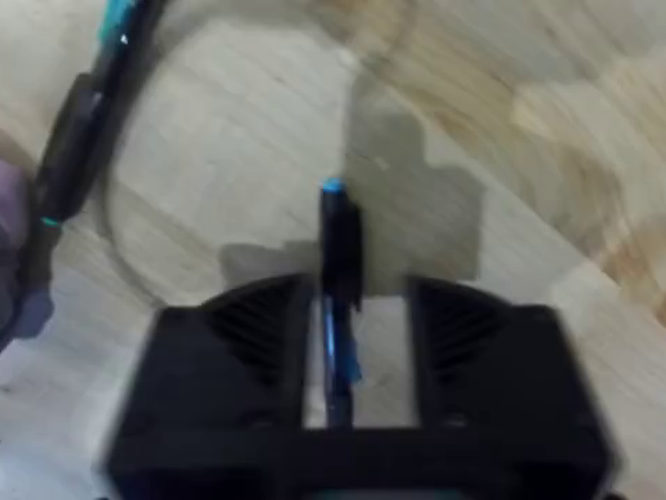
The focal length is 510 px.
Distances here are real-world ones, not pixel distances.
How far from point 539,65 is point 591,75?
19 millimetres

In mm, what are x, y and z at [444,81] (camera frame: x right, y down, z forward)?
(39, -58, 173)

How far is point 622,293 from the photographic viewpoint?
0.206 meters

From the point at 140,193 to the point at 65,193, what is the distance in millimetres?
25

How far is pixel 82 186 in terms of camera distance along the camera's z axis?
0.187 m

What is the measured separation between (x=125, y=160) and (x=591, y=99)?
0.169m

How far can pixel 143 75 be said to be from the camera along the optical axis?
0.577ft

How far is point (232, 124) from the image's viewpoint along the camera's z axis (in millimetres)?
182

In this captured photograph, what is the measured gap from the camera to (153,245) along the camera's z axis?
0.203 m

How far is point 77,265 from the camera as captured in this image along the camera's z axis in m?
0.208

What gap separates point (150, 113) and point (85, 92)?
2.1 centimetres

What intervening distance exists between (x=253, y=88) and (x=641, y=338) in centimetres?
19.1

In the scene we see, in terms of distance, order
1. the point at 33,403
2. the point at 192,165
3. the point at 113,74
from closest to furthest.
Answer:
the point at 113,74, the point at 192,165, the point at 33,403

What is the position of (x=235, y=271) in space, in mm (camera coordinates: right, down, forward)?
(-39, 9, 207)

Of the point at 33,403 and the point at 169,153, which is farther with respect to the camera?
the point at 33,403

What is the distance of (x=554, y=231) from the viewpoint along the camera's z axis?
7.70 inches

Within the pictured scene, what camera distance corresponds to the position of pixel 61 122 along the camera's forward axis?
17.6 centimetres

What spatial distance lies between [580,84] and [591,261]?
7.1 cm

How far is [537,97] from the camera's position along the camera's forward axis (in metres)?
0.175

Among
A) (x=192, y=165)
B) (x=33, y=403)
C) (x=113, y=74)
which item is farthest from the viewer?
(x=33, y=403)

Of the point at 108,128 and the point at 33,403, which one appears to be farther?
the point at 33,403

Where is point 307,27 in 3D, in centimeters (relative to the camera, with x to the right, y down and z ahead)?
(-0.8, -7.4, 16.8)
